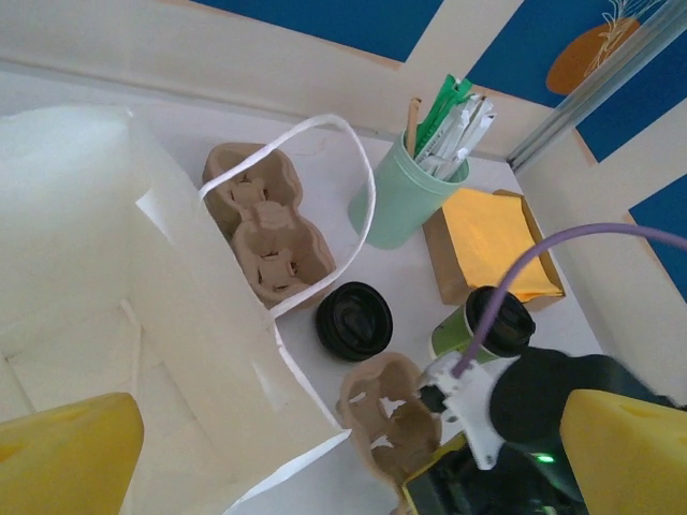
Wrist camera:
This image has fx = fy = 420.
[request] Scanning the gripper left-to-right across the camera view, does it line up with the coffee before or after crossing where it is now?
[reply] after
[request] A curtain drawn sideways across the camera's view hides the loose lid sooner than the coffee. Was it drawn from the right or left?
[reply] left
